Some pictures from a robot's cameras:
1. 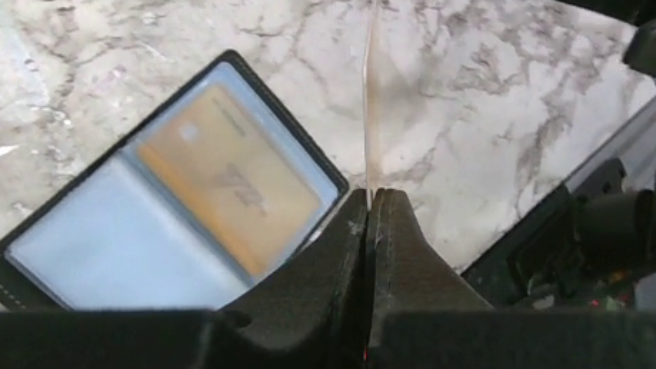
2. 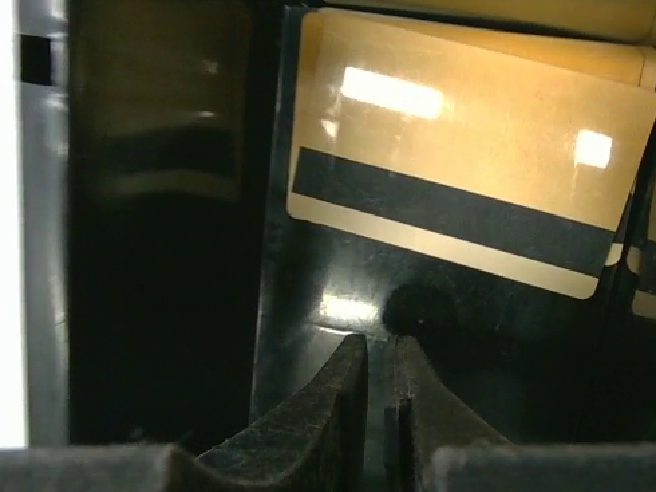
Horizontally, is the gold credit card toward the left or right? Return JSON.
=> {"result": "right"}
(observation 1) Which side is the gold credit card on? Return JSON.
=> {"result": "left"}
